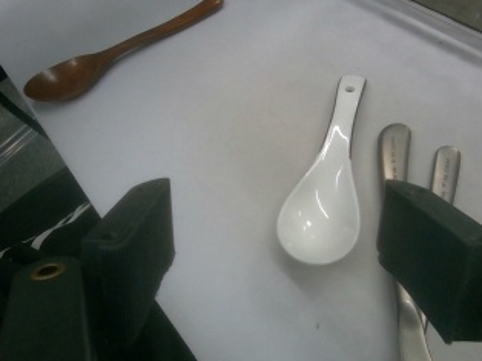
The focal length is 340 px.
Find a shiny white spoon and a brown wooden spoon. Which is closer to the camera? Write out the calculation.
Shiny white spoon: pixel (318, 220), depth: about 18.4 cm
Brown wooden spoon: pixel (63, 80), depth: about 27.3 cm
Compare the depths: 18.4 < 27.3
Closer: shiny white spoon
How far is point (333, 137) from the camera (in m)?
0.21
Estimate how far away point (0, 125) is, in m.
1.26
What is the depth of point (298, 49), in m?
0.25
